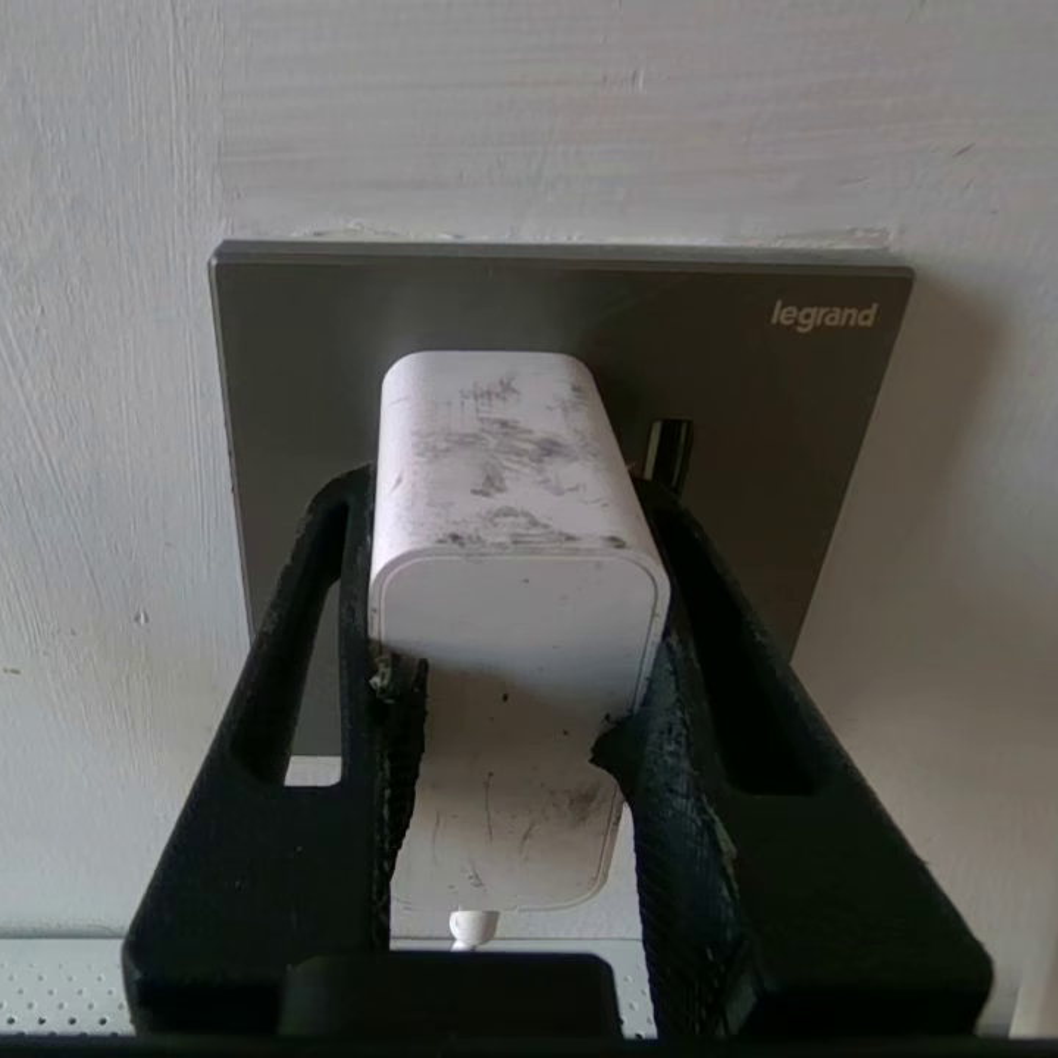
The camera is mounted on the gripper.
depth check: the white adapter vs the dark grey wall socket, which is farther
A) the white adapter
B) the dark grey wall socket
B) the dark grey wall socket
Quick check: the white adapter wider than 0.016 meters?
A) Yes
B) No
A) Yes
What's the real length of the white adapter, longest dimension?
A) 0.107 meters
B) 0.164 meters
C) 0.070 meters
D) 0.249 meters
C) 0.070 meters
